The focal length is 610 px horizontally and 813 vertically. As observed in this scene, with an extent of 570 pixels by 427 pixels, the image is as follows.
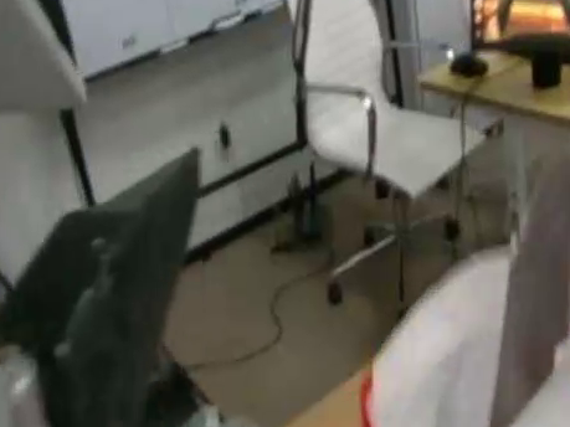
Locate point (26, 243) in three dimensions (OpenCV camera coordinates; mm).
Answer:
(-1067, 93, 2679)

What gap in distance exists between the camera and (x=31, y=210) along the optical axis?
267.5 cm

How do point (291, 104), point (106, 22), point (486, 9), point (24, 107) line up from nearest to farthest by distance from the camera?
point (486, 9)
point (24, 107)
point (106, 22)
point (291, 104)

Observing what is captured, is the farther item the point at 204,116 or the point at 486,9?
the point at 204,116

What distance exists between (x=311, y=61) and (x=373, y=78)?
1.146 feet

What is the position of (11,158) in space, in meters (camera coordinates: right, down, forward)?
(-1.092, -0.170, 2.592)

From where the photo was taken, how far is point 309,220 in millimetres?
3212

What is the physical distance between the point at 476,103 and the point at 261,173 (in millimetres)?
1927

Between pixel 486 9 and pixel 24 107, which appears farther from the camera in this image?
pixel 24 107

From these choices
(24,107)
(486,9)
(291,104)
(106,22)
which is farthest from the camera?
(291,104)

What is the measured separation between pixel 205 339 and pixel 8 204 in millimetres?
902

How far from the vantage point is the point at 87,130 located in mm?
2732

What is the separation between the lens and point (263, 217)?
3.278 metres

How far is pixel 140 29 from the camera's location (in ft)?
8.689

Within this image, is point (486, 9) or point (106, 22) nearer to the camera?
point (486, 9)

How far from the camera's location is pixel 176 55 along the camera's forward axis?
288.8 cm

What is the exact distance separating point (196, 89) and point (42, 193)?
761mm

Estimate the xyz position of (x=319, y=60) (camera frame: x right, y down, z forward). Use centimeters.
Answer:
(14.4, -46.1, 241.6)

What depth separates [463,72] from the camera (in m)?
1.513

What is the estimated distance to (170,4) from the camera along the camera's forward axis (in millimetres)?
2696

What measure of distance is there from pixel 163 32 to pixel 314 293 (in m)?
1.077

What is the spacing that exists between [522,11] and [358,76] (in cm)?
138.6

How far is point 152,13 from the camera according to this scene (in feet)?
8.727
